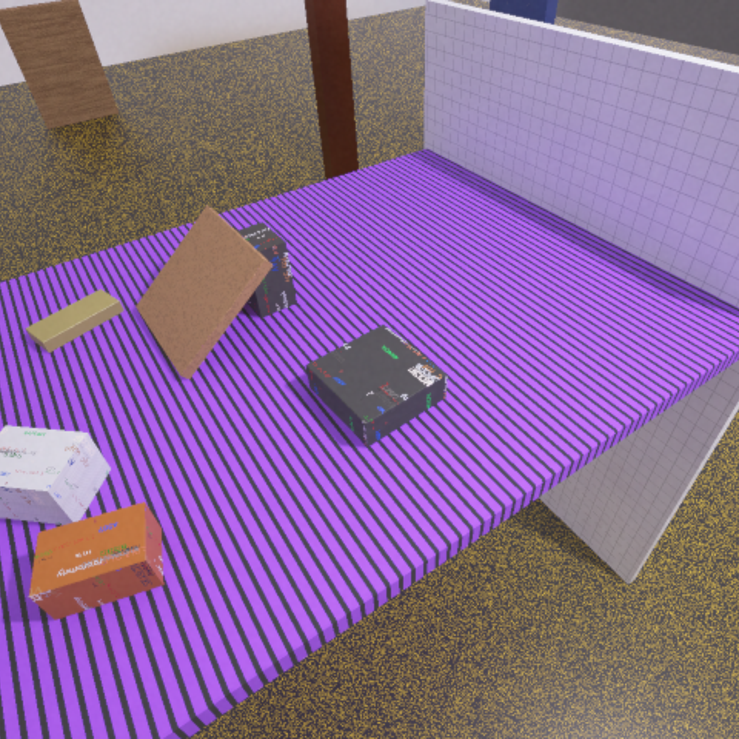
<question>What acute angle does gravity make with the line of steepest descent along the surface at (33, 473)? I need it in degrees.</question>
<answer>~90°.</answer>
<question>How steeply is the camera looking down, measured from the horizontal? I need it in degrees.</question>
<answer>~44°.</answer>
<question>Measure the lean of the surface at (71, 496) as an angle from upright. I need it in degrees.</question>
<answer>~0°.</answer>
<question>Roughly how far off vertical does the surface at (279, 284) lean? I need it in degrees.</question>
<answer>~0°.</answer>
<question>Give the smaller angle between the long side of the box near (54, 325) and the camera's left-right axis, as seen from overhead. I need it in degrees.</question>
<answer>~50°.</answer>
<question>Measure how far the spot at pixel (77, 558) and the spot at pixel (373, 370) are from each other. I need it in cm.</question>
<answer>~31.8 centimetres.</answer>
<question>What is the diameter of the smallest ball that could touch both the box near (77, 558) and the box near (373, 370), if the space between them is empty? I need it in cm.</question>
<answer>~20.4 centimetres.</answer>
